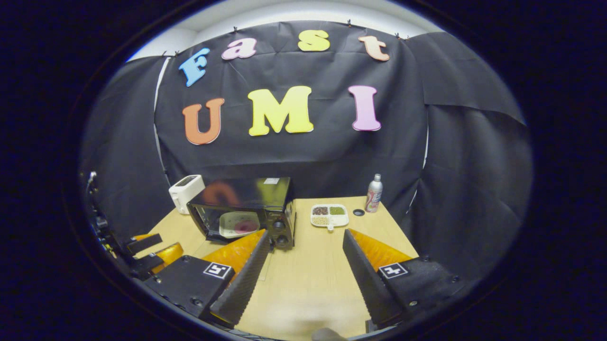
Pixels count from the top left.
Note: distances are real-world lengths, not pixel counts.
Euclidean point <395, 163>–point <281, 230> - 77cm
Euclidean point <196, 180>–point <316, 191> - 70cm
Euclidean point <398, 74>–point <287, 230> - 111cm
